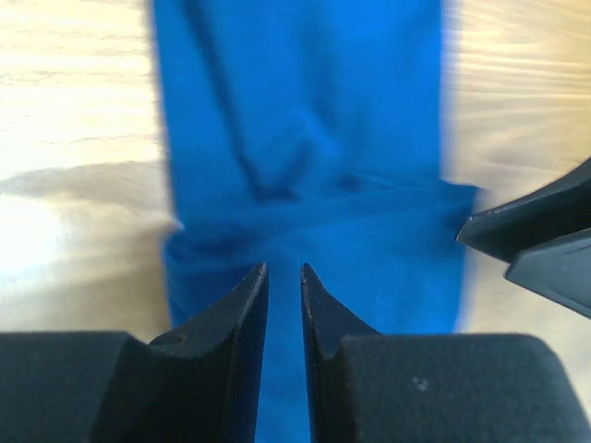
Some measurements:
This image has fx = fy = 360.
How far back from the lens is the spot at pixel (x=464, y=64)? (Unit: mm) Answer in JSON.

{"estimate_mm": 257}

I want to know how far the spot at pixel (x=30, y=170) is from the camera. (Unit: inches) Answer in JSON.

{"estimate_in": 5.5}

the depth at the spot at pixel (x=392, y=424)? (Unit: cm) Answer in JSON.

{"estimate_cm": 2.8}

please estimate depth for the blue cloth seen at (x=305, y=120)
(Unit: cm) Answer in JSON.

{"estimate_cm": 19.8}

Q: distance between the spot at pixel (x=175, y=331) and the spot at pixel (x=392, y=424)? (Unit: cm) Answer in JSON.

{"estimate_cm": 6.3}

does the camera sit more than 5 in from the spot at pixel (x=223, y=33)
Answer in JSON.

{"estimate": true}

